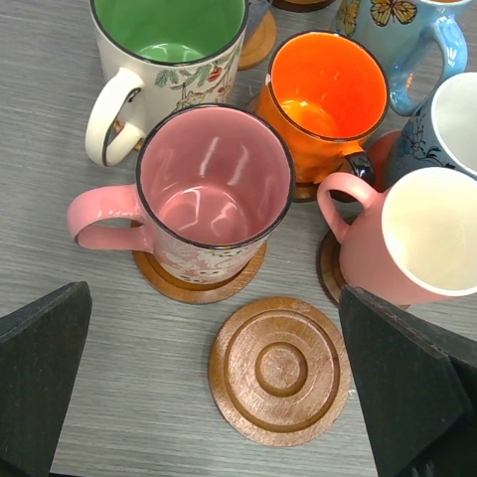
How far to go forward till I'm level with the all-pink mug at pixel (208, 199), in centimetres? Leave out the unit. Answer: 16.1
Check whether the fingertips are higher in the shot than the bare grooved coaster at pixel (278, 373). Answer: yes
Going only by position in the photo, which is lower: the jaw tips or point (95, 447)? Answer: point (95, 447)
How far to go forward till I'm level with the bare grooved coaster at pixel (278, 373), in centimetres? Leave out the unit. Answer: 5.0
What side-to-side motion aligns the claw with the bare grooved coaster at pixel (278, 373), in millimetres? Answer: right 47
